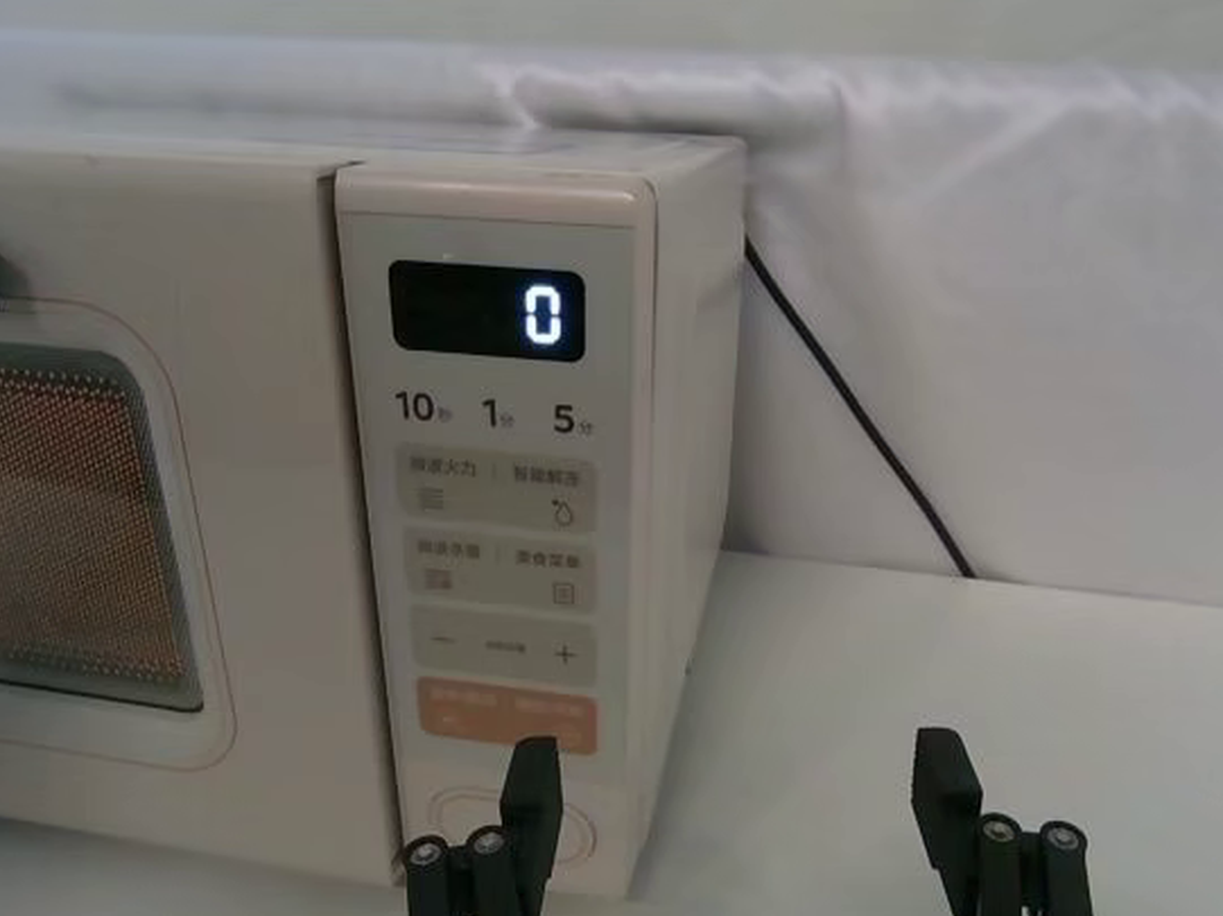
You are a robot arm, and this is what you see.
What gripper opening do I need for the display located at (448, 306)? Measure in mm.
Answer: 23 mm
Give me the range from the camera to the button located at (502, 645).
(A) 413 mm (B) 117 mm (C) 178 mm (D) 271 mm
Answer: D
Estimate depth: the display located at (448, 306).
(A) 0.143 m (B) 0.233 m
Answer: B
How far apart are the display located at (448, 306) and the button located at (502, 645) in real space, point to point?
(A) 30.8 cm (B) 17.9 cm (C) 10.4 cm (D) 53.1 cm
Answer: C
